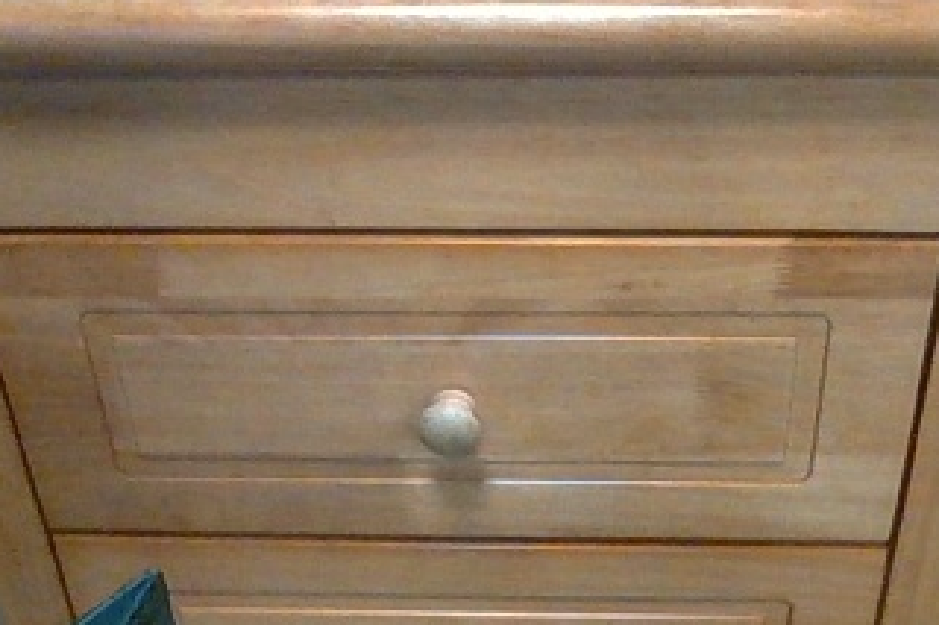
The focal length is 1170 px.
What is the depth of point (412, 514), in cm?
50.4
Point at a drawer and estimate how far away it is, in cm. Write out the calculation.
Location: (324, 385)
Edges: (6, 384), (916, 389)
Apparent size = sqrt((916 - 6)**2 + (389 - 384)**2) = 910 px
True size ~ 36.8 cm
Depth = focal length * true size / apparent size = 1170 * 36.8 / 910 = 47.3 cm
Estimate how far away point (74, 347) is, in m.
0.467
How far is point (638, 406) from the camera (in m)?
0.470
